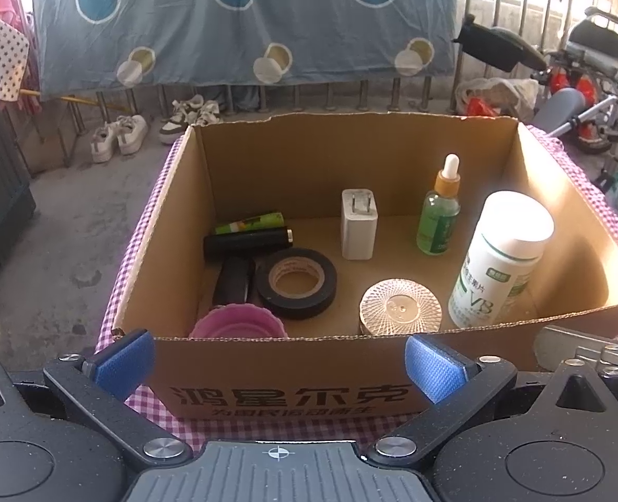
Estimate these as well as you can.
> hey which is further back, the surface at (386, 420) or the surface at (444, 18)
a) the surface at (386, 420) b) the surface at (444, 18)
b)
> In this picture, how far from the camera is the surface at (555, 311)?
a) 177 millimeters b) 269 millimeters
b)
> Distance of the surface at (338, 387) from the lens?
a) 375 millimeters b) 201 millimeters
b)
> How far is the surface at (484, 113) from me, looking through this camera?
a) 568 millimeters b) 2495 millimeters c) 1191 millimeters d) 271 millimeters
c)
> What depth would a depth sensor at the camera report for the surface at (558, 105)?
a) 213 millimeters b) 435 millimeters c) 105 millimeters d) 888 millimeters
d)
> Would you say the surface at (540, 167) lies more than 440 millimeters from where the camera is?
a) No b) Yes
a)
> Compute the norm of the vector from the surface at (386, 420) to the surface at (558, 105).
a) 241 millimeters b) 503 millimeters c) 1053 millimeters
c)
